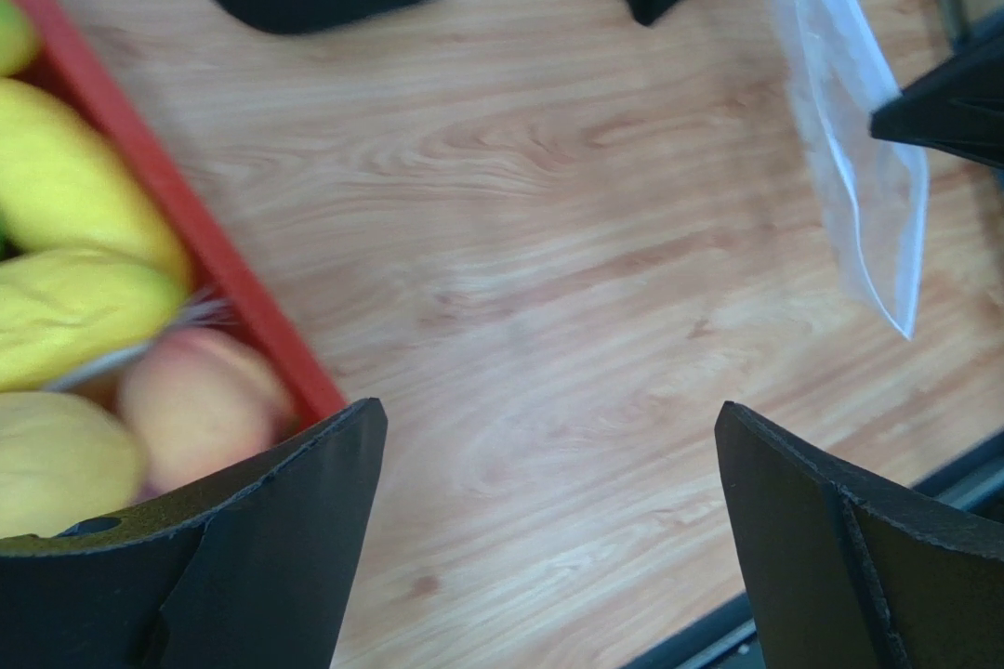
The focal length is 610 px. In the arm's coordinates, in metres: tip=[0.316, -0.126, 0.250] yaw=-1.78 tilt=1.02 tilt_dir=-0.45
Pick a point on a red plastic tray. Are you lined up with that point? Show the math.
Red plastic tray: pixel (67, 71)
Where the gripper would land if lowered straight down: (406, 405)
Error right in the picture ≈ -0.156 m
Error up in the picture ≈ 0.137 m
Picture right, in the arm's axes = (cos(yaw), sin(yaw)) = (cos(-1.78), sin(-1.78)) = (-0.208, -0.978)
Picture up, in the arm's axes = (-sin(yaw), cos(yaw)) = (0.978, -0.208)
Move = error right · picture right + error up · picture up = -0.156 · (-0.208, -0.978) + 0.137 · (0.978, -0.208) = (0.166, 0.124) m
Goal = tip + move = (0.316, -0.126) + (0.166, 0.124) = (0.482, -0.002) m
Distance to move = √(0.166² + 0.124²) = 0.207 m
Lined up (within 0.02 m)? 0.207 ≥ 0.02, so no
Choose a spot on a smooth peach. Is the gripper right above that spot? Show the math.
Smooth peach: pixel (204, 402)
Where the gripper would land if lowered straight down: (406, 405)
Error right in the picture ≈ -0.099 m
Error up in the picture ≈ 0.001 m
Picture right, in the arm's axes = (cos(yaw), sin(yaw)) = (cos(-1.78), sin(-1.78)) = (-0.208, -0.978)
Picture up, in the arm's axes = (-sin(yaw), cos(yaw)) = (0.978, -0.208)
Move = error right · picture right + error up · picture up = -0.099 · (-0.208, -0.978) + 0.001 · (0.978, -0.208) = (0.022, 0.097) m
Goal = tip + move = (0.316, -0.126) + (0.022, 0.097) = (0.338, -0.029) m
Distance to move = √(0.022² + 0.097²) = 0.099 m
Lined up (within 0.02 m)? 0.099 ≥ 0.02, so no
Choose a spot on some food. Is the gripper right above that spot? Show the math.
Food: pixel (43, 163)
Where the gripper would land if lowered straight down: (406, 405)
Error right in the picture ≈ -0.164 m
Error up in the picture ≈ 0.100 m
Picture right, in the arm's axes = (cos(yaw), sin(yaw)) = (cos(-1.78), sin(-1.78)) = (-0.208, -0.978)
Picture up, in the arm's axes = (-sin(yaw), cos(yaw)) = (0.978, -0.208)
Move = error right · picture right + error up · picture up = -0.164 · (-0.208, -0.978) + 0.100 · (0.978, -0.208) = (0.132, 0.140) m
Goal = tip + move = (0.316, -0.126) + (0.132, 0.140) = (0.448, 0.014) m
Distance to move = √(0.132² + 0.140²) = 0.192 m
Lined up (within 0.02 m)? 0.192 ≥ 0.02, so no
